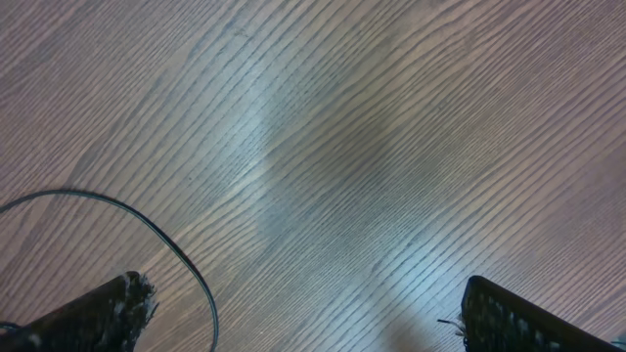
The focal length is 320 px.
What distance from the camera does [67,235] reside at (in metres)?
0.323

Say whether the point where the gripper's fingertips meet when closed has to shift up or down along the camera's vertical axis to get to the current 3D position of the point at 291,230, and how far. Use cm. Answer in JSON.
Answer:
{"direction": "down", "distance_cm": 2.3}

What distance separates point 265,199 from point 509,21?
0.950 ft

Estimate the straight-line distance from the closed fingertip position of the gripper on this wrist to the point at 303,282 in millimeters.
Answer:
257

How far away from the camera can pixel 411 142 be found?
12.40 inches

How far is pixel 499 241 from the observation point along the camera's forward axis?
33.6 cm

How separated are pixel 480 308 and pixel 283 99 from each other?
0.255 metres

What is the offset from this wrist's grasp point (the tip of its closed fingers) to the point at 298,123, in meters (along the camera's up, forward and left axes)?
(0.084, 0.214, 0.011)

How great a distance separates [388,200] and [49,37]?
35.8 centimetres

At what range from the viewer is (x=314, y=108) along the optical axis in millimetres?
307

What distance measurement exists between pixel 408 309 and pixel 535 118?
0.238 m

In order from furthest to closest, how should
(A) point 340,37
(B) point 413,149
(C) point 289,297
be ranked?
(C) point 289,297, (B) point 413,149, (A) point 340,37

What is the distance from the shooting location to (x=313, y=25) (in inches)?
11.56

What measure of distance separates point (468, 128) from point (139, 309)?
0.316 metres

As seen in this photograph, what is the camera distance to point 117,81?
0.298 metres

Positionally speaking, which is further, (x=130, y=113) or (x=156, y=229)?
(x=156, y=229)

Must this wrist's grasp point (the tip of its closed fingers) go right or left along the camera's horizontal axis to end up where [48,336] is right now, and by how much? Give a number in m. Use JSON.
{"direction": "left", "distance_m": 0.050}

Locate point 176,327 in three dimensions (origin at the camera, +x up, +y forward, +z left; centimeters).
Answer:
(-16.7, 34.5, 14.6)

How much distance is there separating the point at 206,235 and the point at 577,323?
0.425 metres

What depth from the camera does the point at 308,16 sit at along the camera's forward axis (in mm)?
292

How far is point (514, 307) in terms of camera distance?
73 millimetres

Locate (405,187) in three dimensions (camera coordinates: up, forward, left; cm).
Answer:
(-1.3, 32.3, -9.7)

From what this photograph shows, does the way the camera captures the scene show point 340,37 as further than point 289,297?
No

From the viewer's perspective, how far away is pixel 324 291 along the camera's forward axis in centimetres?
34.2

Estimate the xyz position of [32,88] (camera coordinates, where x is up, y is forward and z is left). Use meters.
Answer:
(0.082, 0.298, 0.263)

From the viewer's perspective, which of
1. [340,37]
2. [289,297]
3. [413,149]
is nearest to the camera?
[340,37]

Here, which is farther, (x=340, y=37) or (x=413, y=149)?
(x=413, y=149)
